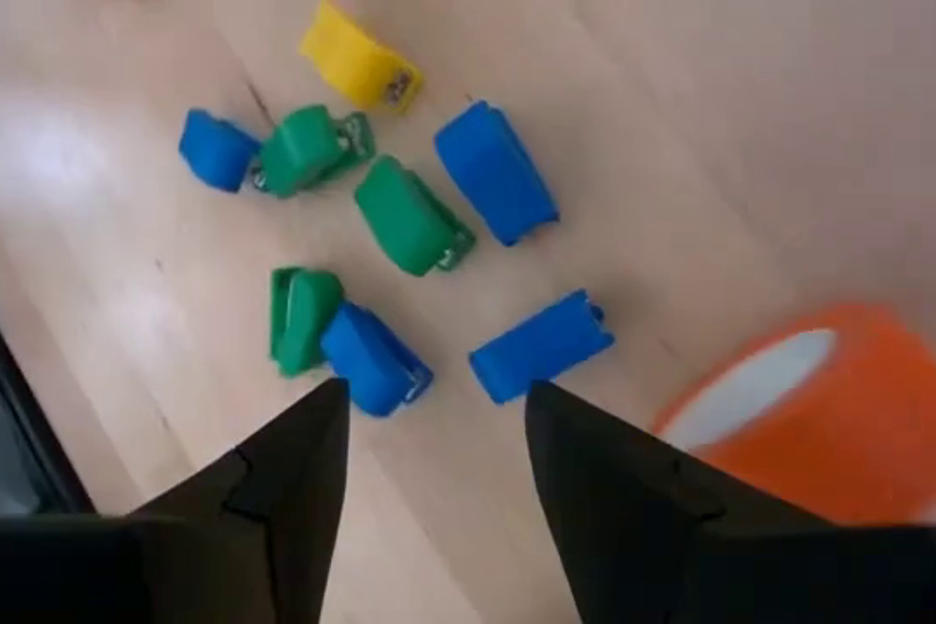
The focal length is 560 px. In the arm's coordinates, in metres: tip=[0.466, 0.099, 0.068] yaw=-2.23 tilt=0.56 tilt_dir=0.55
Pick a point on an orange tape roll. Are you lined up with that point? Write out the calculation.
Orange tape roll: at (815, 416)
Where the gripper would land: (526, 351)
Error right in the picture: about 0.060 m
Error up in the picture: about 0.004 m
Picture right, in the arm's axes = (cos(yaw), sin(yaw)) = (cos(-2.23), sin(-2.23)) = (-0.612, -0.790)
Picture up, in the arm's axes = (-sin(yaw), cos(yaw)) = (0.790, -0.612)
Move = error right * picture right + error up * picture up = 0.060 * (-0.612, -0.790) + 0.004 * (0.790, -0.612) = (-0.034, -0.050) m
Goal = tip + move = (0.466, 0.099) + (-0.034, -0.050) = (0.432, 0.049) m
Distance to move = sqrt((-0.034)^2 + (-0.050)^2) = 0.060 m
Lined up (within 0.02 m)? 0.060 >= 0.02, so no
